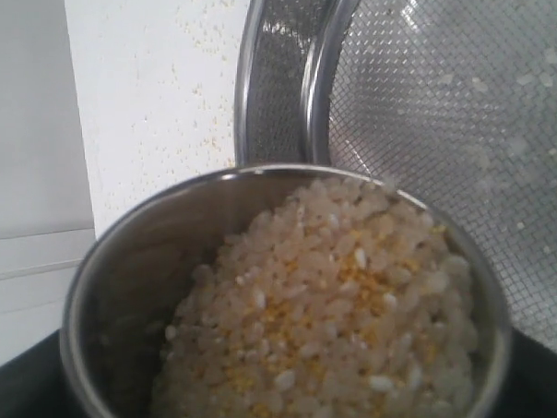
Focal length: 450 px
What's the depth to the spot at pixel column 416, row 64, in centimetres?
about 17.1 centimeters

Out of the spot at pixel column 547, row 128 and the spot at pixel column 157, row 39, which one is the farther away?
the spot at pixel column 157, row 39

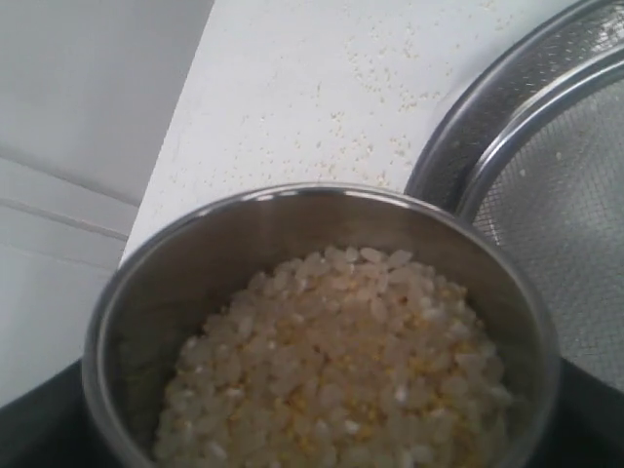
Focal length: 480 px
What's the depth to the spot at pixel column 510, row 63, in centimetres?
about 18.5 centimeters

Out of the spot at pixel column 169, row 170 and the spot at pixel column 551, row 269, which one is the farther away?
the spot at pixel column 169, row 170

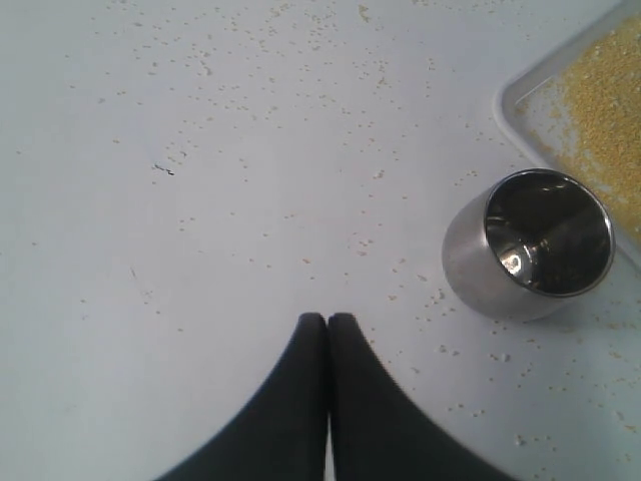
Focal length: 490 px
What's the depth to the spot at pixel column 501, row 191, in centimetres?
about 26.5 centimeters

